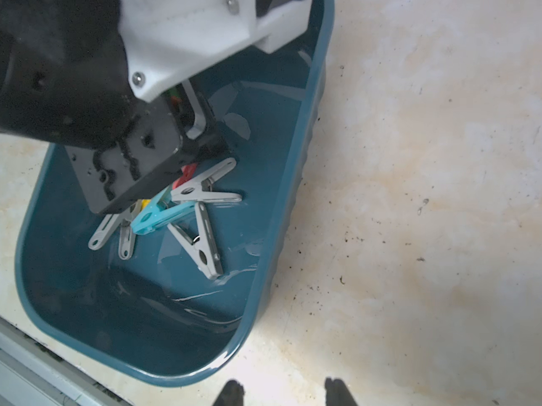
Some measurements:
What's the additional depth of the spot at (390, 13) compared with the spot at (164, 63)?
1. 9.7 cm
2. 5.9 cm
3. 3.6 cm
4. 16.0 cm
1
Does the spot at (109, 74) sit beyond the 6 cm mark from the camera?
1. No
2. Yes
2
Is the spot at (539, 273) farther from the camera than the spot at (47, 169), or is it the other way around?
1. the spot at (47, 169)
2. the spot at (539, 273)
1
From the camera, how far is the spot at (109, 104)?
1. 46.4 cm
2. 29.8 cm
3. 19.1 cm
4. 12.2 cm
4
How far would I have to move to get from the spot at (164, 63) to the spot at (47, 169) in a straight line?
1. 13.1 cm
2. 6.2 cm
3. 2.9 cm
1
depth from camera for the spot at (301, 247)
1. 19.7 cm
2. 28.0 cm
1
